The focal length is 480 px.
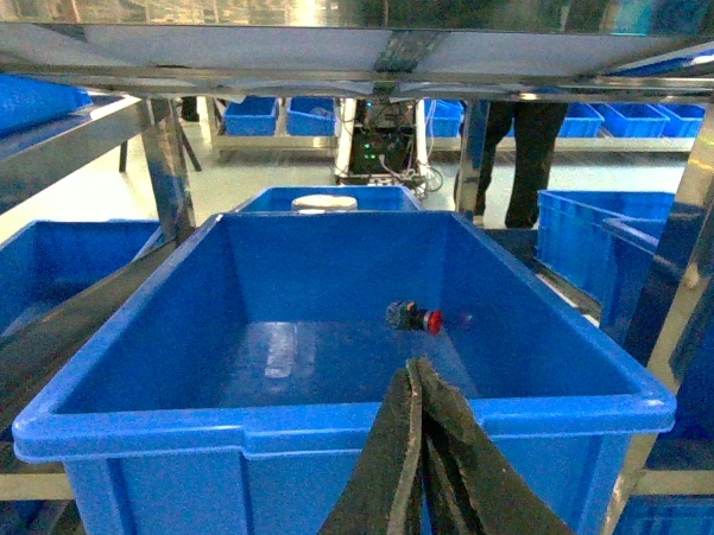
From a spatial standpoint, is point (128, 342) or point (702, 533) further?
point (702, 533)

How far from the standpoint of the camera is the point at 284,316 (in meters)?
0.73

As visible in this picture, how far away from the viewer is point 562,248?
1.00 meters

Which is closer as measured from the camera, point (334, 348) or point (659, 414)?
point (659, 414)

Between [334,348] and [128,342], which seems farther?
[334,348]

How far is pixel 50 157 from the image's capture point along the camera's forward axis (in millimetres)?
686

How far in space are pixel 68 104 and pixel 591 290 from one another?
1.02 meters

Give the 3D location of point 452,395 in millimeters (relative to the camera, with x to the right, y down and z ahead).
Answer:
(17, 23, 85)

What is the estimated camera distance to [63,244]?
4.082ft

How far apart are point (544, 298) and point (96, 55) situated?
42.9cm

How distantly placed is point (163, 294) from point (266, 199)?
2.078ft

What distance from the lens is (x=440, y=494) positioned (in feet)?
0.26

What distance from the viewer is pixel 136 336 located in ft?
1.19

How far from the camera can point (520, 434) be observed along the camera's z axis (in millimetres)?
246

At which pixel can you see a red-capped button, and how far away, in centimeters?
(416, 320), 69.9 centimeters

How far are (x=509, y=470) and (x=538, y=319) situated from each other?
1.146 ft

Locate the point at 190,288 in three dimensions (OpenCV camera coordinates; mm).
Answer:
(-173, 23, 505)

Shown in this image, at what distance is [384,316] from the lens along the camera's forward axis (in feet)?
2.42
